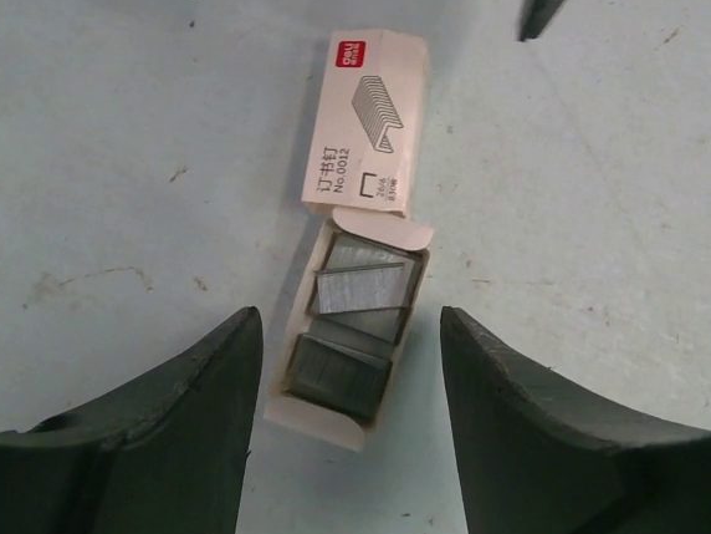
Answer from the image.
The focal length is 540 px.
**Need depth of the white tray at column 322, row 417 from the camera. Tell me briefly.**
The depth of the white tray at column 322, row 417 is 5.9 in.

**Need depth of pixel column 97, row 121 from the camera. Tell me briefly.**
The depth of pixel column 97, row 121 is 7.1 in.

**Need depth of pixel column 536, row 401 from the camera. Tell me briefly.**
The depth of pixel column 536, row 401 is 3.2 in.

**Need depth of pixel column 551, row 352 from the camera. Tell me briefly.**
The depth of pixel column 551, row 352 is 6.2 in.

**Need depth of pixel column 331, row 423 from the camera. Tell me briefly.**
The depth of pixel column 331, row 423 is 5.9 in.

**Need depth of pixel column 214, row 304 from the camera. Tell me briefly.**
The depth of pixel column 214, row 304 is 6.6 in.

